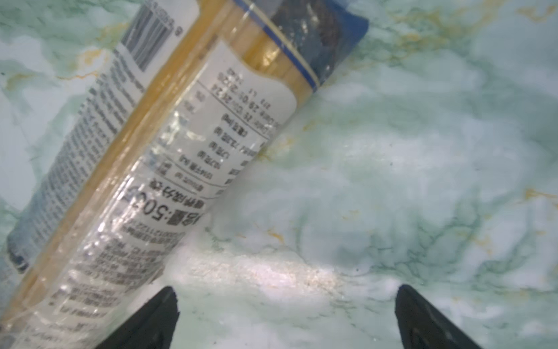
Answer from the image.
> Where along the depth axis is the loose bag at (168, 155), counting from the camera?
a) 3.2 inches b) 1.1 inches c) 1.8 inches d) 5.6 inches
a
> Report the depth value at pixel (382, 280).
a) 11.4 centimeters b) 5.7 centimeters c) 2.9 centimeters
a
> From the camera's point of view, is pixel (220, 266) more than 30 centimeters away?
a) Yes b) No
b
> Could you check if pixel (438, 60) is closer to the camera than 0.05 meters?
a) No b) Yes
a
